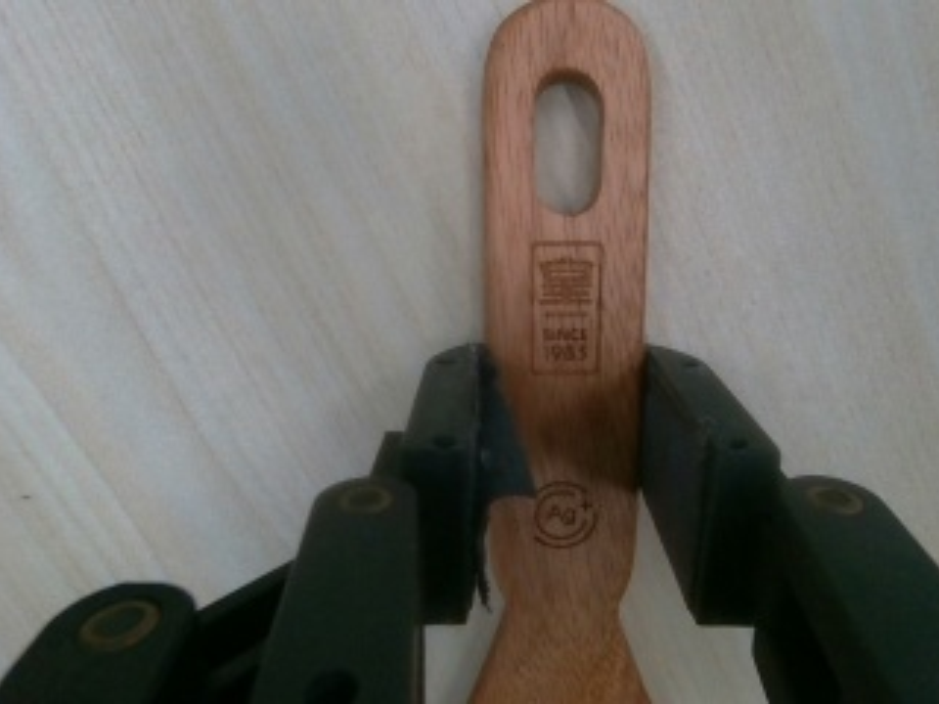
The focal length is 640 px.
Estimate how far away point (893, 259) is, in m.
0.110
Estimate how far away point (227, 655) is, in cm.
6.3
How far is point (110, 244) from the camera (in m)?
0.106
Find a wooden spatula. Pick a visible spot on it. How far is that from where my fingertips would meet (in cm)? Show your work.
Where the fingertips would meet: at (551, 388), depth: about 11.2 cm
Wooden spatula: at (564, 259), depth: about 8.6 cm
Ahead = object depth - fingertip depth = 8.6 - 11.2 = -2.6 cm
Right of the fingertips: about 0.0 cm
Down from the fingertips: about -1.9 cm
Distance = sqrt(ahead^2 + right^2 + down^2) = sqrt((-2.6)^2 + 0.0^2 + (-1.9)^2) = 3.2 cm
